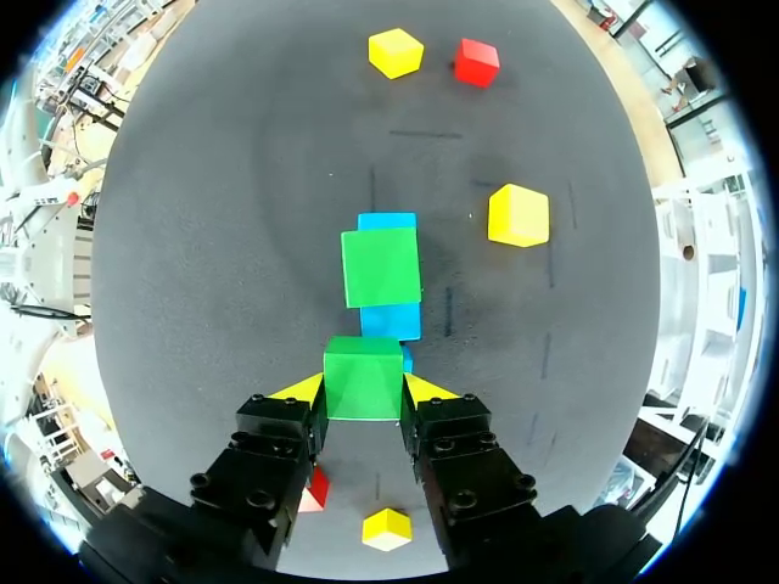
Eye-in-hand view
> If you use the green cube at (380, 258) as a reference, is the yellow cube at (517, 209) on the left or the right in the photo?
Right
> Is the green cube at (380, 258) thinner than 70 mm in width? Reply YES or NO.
YES
